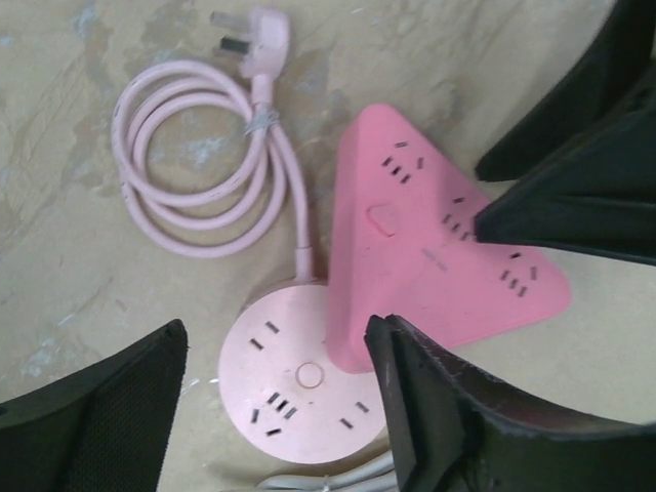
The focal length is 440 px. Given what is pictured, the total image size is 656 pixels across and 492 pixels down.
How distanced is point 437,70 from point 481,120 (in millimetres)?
39

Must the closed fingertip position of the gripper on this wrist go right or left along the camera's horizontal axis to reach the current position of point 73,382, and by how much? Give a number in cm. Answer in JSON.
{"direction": "left", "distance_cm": 3.9}

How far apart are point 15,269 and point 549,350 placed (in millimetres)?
329

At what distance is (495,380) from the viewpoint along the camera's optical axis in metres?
0.092

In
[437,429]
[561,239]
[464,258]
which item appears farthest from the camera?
[464,258]

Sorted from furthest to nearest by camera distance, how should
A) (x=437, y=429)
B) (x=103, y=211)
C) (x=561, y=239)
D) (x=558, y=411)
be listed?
1. (x=103, y=211)
2. (x=561, y=239)
3. (x=437, y=429)
4. (x=558, y=411)

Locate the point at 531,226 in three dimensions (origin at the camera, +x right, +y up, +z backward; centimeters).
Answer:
(8.8, 0.9, -19.4)

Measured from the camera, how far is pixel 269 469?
27.0cm

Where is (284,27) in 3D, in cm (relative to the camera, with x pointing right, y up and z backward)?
(-2.4, 11.9, -23.8)

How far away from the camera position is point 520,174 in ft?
0.822

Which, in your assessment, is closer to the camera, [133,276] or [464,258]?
[464,258]

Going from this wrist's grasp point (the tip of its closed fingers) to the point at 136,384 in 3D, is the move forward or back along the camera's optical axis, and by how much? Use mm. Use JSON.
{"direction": "back", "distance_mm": 30}

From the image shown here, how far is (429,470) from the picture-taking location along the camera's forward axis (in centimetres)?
12.1

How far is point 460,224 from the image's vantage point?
226mm

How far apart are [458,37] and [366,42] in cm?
5.4

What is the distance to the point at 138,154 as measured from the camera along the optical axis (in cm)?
25.4

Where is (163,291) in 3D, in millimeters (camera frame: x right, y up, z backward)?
(-99, -27, -261)

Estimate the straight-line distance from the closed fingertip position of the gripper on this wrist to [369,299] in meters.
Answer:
0.061

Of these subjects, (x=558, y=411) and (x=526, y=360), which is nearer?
(x=558, y=411)

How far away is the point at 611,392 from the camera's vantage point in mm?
276

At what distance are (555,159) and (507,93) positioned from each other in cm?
10.3

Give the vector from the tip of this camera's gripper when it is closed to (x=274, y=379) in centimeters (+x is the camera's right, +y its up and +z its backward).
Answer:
(-1.6, -4.7, -8.9)

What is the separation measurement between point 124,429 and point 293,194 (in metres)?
0.169

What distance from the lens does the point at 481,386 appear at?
92 mm

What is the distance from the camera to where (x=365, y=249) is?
20.4cm

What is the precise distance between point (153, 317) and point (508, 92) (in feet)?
0.822

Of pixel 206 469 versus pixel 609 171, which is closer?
pixel 609 171
